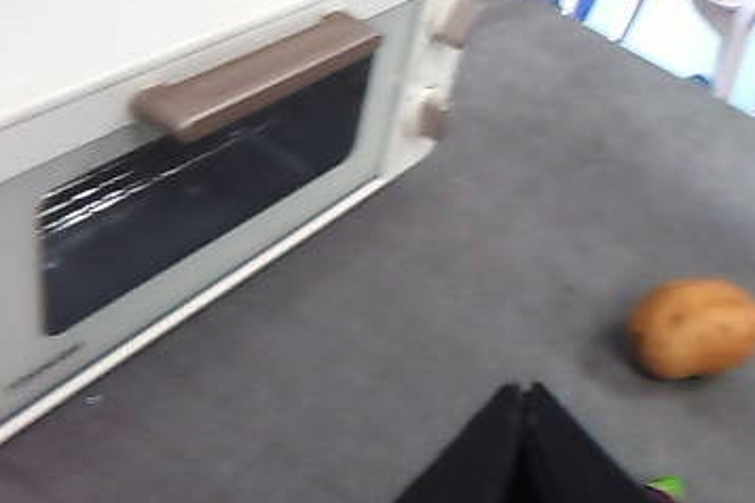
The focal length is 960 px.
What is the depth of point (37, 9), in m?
0.378
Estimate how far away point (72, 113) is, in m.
0.359
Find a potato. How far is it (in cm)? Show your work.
Pixel: (696, 326)
Edge pixels: (692, 279), (707, 373)
Size in the image = √((707 - 692)² + (373 - 279)²) = 95 px
Physical size ≈ 6.0 cm
Distance = focal length · physical size / size in the image = 960 · 6.0 / 95 = 60.6 cm
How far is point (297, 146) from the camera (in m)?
0.531
